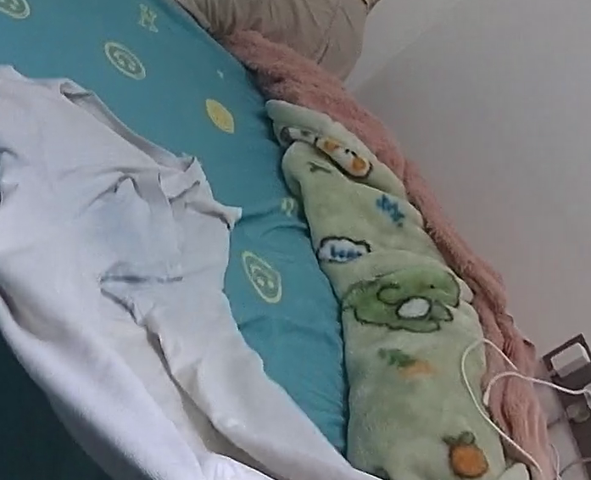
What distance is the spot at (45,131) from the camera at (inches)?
22.9

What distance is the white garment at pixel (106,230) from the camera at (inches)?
21.5

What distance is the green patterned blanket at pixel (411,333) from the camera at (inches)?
33.1

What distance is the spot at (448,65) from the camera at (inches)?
61.0

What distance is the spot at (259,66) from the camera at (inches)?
48.9

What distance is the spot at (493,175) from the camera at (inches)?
51.7

